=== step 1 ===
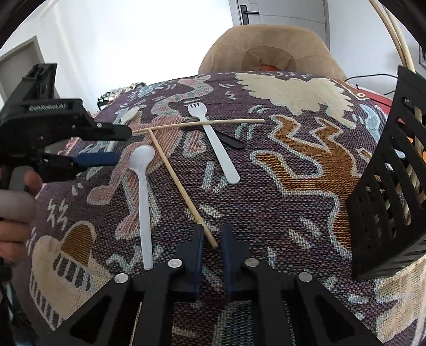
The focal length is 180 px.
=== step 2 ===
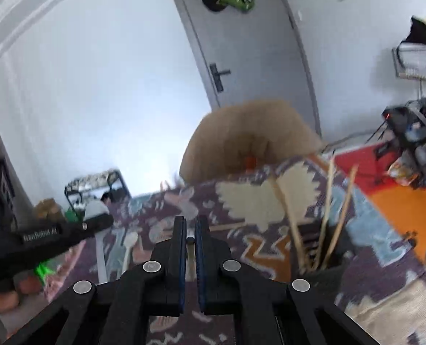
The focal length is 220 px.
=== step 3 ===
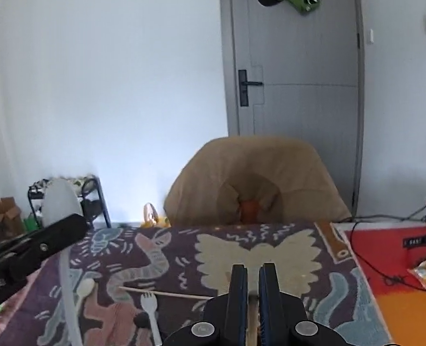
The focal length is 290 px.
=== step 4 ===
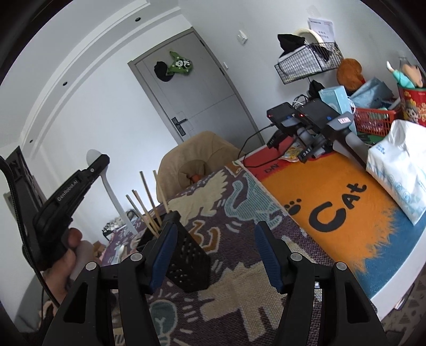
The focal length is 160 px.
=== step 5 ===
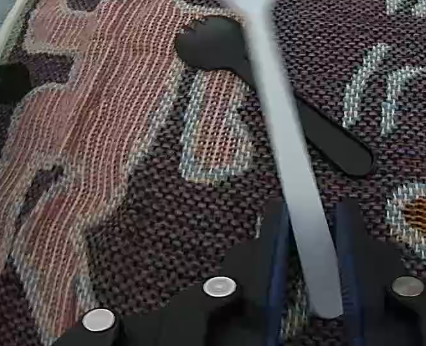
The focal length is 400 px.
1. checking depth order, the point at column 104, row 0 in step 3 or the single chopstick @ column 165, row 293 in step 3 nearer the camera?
the single chopstick @ column 165, row 293 in step 3
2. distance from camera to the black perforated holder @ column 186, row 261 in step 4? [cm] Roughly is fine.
21 centimeters
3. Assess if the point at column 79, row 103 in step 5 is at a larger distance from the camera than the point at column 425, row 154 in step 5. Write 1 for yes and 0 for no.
1
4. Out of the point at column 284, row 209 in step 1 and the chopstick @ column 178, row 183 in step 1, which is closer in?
the point at column 284, row 209 in step 1
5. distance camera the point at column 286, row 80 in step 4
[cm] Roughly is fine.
51 centimeters
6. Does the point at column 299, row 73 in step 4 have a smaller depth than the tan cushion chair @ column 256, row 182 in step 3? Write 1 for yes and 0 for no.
1
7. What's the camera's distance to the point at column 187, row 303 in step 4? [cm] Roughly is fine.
21 centimeters
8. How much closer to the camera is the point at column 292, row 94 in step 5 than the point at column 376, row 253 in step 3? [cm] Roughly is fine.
35 centimeters
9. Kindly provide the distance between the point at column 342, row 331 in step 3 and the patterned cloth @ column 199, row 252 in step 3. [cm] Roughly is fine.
33 centimeters
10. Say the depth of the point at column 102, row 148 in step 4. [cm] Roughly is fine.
163 centimeters
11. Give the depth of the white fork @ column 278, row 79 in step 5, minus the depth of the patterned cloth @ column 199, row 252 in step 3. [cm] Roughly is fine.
-43 centimeters
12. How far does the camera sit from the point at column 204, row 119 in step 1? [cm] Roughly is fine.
23 centimeters
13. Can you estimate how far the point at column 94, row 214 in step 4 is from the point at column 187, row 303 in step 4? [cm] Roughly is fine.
248 centimeters
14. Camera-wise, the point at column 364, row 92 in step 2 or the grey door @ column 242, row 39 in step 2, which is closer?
the point at column 364, row 92 in step 2
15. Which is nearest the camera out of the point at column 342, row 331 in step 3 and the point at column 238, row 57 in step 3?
the point at column 342, row 331 in step 3
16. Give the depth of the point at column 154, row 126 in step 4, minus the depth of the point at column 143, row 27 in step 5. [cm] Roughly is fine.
146 centimeters
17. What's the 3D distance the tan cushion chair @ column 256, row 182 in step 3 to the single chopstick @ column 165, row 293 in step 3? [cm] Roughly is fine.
46 centimeters
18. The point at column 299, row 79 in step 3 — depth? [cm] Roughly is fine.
162 centimeters
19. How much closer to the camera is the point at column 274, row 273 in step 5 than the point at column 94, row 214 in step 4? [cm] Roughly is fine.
184 centimeters
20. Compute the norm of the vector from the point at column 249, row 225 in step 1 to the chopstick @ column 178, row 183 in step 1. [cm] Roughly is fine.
7 centimeters
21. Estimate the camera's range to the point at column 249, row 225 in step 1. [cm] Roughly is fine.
12 centimeters
